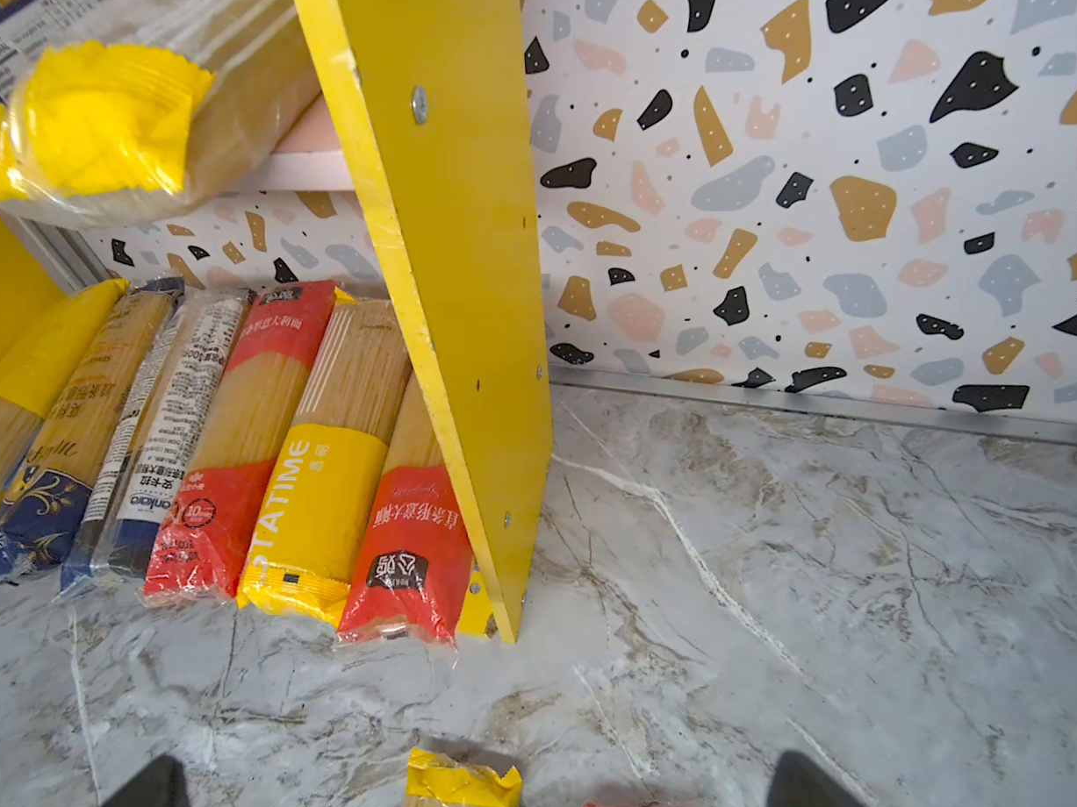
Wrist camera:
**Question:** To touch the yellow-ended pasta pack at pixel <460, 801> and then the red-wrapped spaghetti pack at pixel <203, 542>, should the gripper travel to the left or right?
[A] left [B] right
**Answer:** [A] left

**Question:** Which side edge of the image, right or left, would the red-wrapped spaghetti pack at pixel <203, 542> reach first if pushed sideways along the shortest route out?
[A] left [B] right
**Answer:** [A] left

